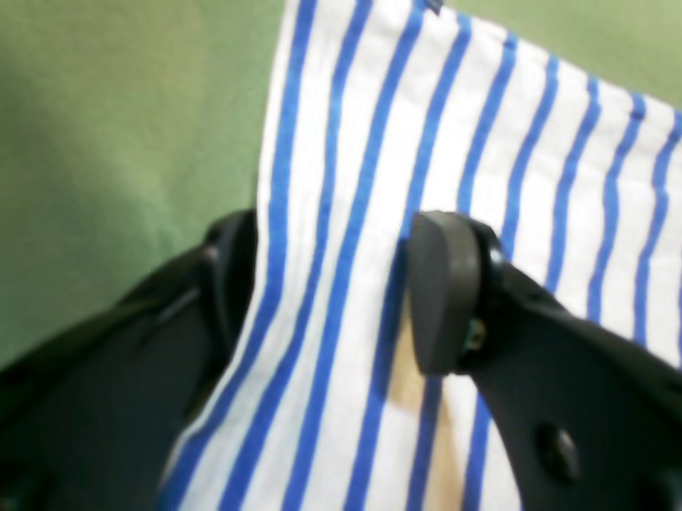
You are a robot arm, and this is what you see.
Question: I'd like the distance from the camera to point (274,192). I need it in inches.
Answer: 4.7

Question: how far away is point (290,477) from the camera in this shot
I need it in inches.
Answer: 4.1

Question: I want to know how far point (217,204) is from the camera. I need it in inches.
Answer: 4.7

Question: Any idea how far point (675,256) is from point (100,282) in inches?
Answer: 7.5

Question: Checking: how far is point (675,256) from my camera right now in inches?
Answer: 5.4

